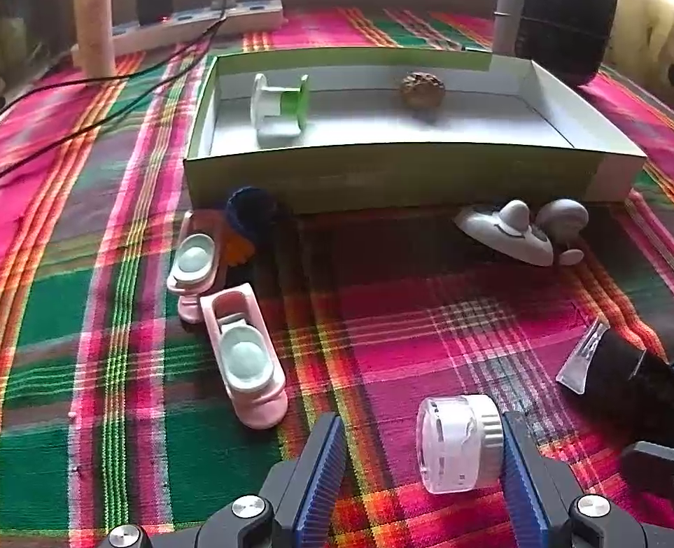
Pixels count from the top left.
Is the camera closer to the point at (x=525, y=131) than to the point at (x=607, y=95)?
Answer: Yes.
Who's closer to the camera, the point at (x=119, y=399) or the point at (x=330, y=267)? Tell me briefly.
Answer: The point at (x=119, y=399) is closest.
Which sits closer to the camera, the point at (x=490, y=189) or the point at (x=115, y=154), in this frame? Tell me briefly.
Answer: The point at (x=490, y=189) is closer to the camera.
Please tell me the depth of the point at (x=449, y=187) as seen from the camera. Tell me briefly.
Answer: It's 194 mm away.
